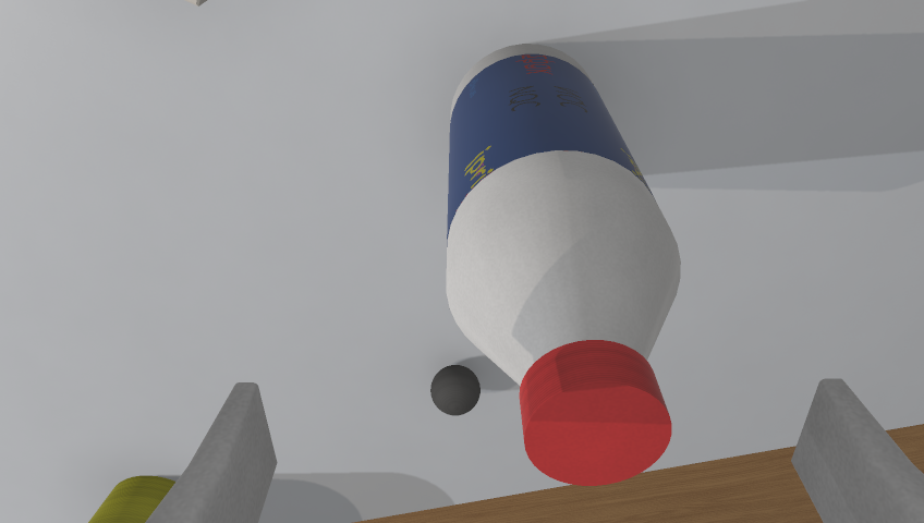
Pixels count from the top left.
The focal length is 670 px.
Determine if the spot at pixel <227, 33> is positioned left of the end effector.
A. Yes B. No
A. Yes
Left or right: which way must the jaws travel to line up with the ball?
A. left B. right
A. left
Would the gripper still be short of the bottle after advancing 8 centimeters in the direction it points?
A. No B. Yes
A. No
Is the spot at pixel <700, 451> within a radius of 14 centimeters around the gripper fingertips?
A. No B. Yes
A. No
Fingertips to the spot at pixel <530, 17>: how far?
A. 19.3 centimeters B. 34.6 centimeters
A. 19.3 centimeters
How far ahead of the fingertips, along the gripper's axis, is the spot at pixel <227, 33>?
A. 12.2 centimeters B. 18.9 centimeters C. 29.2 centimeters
B. 18.9 centimeters
